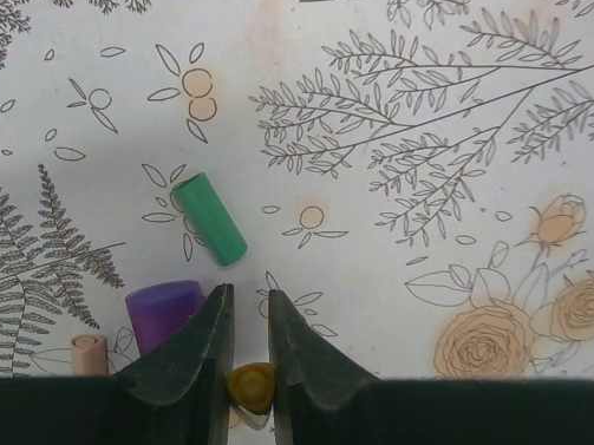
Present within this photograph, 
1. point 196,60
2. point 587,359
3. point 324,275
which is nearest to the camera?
point 196,60

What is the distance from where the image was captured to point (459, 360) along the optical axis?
0.18 meters

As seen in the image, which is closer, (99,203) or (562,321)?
(99,203)

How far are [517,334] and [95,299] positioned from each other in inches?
6.35

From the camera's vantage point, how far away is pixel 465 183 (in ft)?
0.55

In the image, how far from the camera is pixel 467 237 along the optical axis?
17.3cm

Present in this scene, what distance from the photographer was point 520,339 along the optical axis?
0.611 ft

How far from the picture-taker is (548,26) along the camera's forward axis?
0.518ft

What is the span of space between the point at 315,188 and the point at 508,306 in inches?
3.48

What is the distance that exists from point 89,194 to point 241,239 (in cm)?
5.4

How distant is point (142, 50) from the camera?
0.14 meters

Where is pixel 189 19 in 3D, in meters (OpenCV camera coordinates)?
(-0.033, -0.062, 0.142)

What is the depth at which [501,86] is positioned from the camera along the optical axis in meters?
0.16

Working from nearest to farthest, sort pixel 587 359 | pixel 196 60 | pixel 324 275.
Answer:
pixel 196 60
pixel 324 275
pixel 587 359

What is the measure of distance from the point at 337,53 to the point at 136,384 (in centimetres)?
11.9

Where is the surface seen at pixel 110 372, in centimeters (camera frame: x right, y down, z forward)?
(-7.1, 5.7, 16.7)

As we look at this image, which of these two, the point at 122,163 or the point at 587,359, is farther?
the point at 587,359

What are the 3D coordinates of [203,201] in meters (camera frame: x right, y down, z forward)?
(-0.030, -0.007, 0.149)

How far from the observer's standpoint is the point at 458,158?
165mm

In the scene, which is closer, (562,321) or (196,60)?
(196,60)

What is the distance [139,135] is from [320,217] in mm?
67

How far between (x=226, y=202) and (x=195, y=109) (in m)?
0.03

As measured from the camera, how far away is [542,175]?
170 mm
